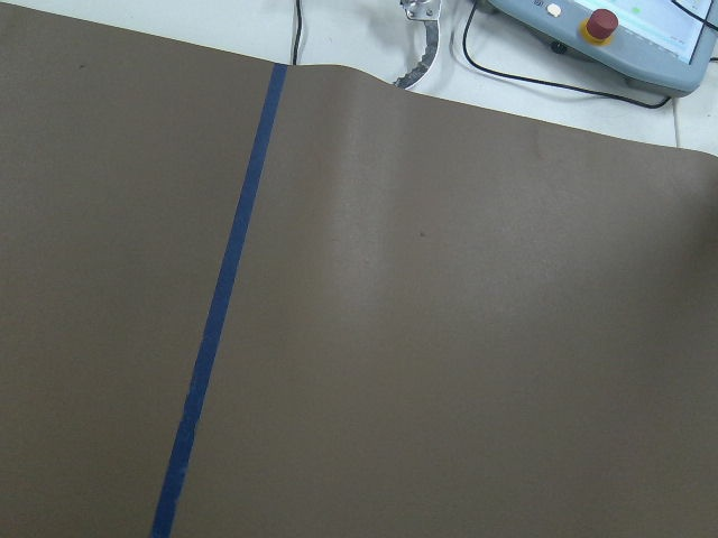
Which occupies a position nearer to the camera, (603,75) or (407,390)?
(407,390)

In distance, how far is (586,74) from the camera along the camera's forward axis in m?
0.567

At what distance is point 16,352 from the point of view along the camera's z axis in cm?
29.3

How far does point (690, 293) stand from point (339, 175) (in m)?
0.262

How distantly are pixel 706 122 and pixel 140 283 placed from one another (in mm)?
600

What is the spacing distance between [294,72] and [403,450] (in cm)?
27.5

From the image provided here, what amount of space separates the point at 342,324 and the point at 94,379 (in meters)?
0.145

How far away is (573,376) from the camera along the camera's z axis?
1.101 feet

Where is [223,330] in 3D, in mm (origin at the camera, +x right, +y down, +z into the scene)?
(-82, 35, 314)

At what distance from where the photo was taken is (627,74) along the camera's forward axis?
0.548m

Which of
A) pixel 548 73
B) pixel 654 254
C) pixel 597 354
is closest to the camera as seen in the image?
pixel 597 354

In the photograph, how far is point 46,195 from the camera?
0.328 meters

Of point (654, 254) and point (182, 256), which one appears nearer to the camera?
point (182, 256)

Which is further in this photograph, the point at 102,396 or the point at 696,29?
the point at 696,29

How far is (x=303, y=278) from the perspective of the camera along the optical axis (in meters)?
0.332

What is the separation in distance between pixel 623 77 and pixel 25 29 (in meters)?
0.567

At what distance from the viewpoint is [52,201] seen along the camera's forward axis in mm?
327

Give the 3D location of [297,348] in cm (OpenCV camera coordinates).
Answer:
(-3.7, 4.6, 31.7)

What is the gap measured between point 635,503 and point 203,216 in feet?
1.049

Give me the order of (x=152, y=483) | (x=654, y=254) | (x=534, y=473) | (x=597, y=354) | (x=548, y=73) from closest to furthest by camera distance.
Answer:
(x=152, y=483) → (x=534, y=473) → (x=597, y=354) → (x=654, y=254) → (x=548, y=73)

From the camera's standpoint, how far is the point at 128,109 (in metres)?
0.357

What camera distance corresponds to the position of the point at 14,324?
29.8 cm

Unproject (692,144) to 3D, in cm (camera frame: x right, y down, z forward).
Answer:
(36.0, -13.9, 56.2)
